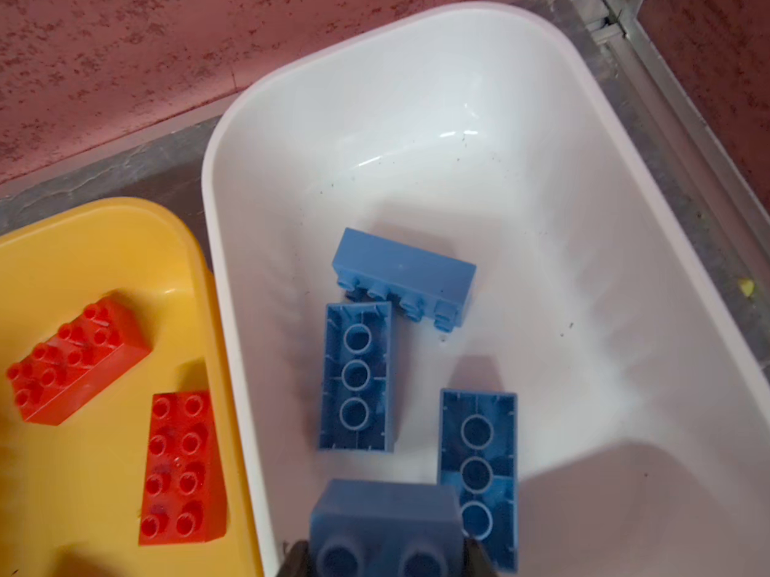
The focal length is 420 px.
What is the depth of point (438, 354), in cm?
20.7
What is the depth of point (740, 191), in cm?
26.3
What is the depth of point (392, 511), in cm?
8.4
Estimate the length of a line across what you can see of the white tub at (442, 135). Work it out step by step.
True size: about 16.3 cm
Edges: (248, 475), (716, 293)
Apparent size = sqrt((716 - 248)^2 + (475 - 293)^2) = 502 px
